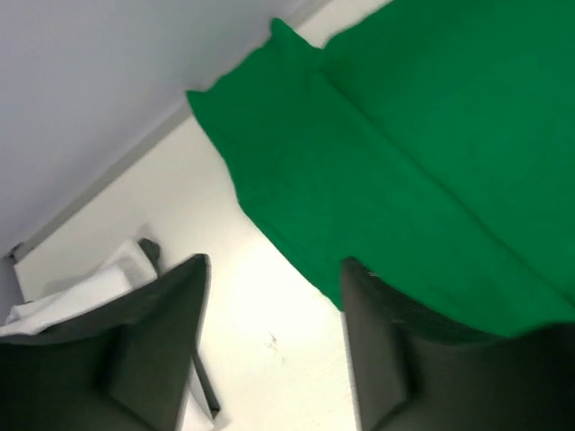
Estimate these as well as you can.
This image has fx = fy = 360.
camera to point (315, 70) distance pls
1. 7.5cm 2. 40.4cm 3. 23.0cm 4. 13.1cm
2
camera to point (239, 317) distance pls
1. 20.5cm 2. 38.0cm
2
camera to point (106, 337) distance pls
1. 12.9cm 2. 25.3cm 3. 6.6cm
3
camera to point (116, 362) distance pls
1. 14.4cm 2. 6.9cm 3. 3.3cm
2
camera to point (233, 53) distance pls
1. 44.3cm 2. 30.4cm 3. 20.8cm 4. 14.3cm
1
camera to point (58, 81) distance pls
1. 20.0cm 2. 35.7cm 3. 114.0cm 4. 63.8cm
2
